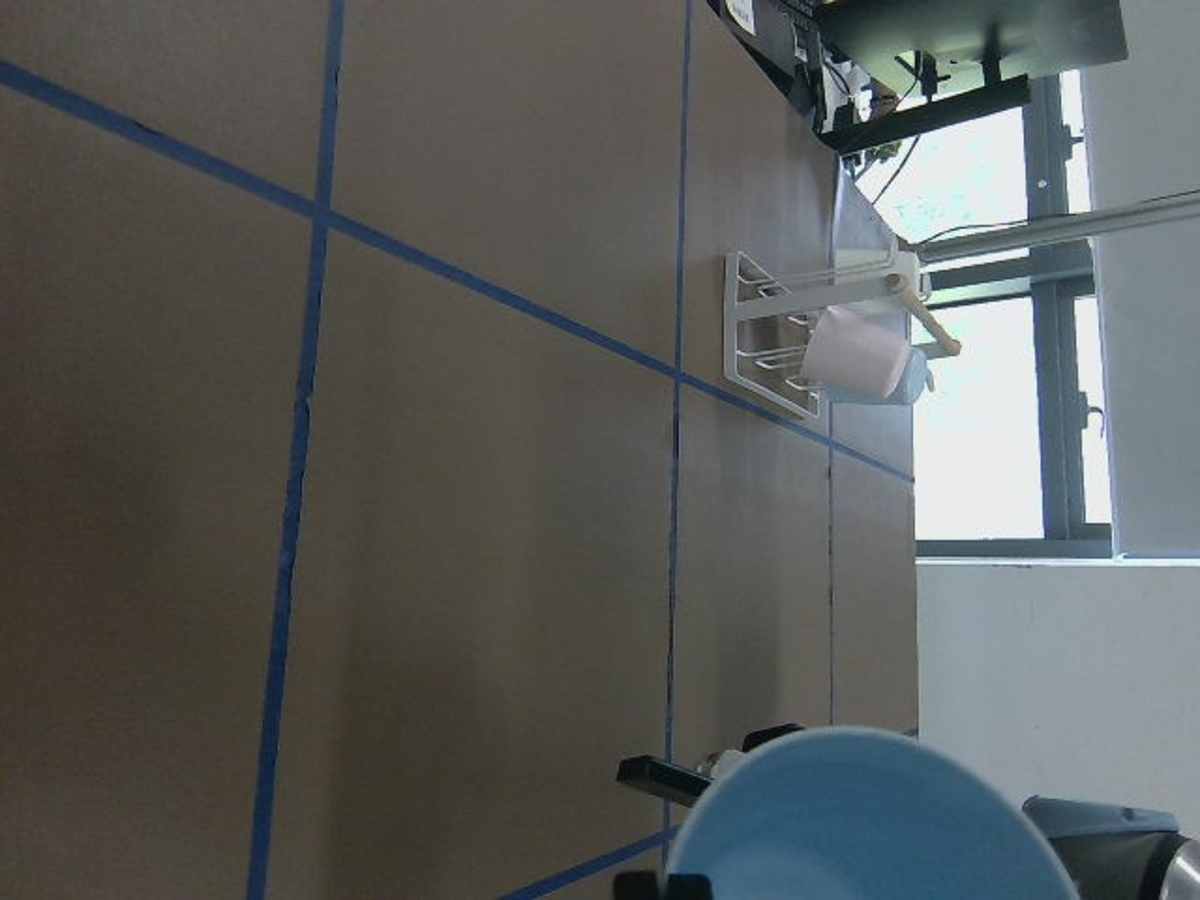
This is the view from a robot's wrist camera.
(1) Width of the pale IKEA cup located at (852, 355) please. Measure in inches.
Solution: ~3.5 inches
